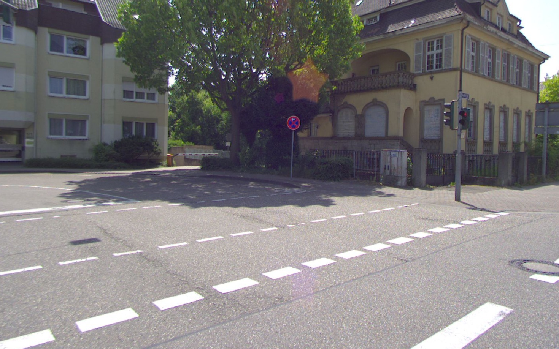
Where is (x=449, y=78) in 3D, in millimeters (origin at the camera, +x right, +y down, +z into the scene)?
(9858, -5358, 21662)

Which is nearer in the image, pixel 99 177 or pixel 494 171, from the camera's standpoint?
pixel 99 177

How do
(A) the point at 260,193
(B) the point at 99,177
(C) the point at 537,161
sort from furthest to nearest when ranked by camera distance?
(C) the point at 537,161 > (B) the point at 99,177 > (A) the point at 260,193

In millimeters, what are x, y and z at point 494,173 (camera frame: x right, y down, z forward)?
(11487, -53, 20289)

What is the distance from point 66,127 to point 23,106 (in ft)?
10.4

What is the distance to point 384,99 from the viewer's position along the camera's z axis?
2336 centimetres

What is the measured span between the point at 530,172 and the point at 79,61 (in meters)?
27.9

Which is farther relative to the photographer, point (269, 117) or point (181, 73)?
point (269, 117)

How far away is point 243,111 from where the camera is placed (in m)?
23.2

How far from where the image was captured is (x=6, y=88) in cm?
2233

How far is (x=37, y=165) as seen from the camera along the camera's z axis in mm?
22338

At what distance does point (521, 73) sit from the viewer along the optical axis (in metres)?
27.3

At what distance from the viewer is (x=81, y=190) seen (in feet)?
45.7

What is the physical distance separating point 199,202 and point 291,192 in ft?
12.7

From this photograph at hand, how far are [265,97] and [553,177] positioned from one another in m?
15.3

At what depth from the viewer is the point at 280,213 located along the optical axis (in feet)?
30.8

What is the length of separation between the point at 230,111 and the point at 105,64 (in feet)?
34.4

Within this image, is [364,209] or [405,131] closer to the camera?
[364,209]

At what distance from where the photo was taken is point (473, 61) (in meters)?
22.5

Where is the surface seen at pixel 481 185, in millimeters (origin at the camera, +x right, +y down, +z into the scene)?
(8511, 456, 16033)

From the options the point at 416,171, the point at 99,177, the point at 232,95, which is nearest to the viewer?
the point at 416,171

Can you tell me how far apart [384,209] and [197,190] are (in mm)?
7124

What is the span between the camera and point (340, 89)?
26.1m
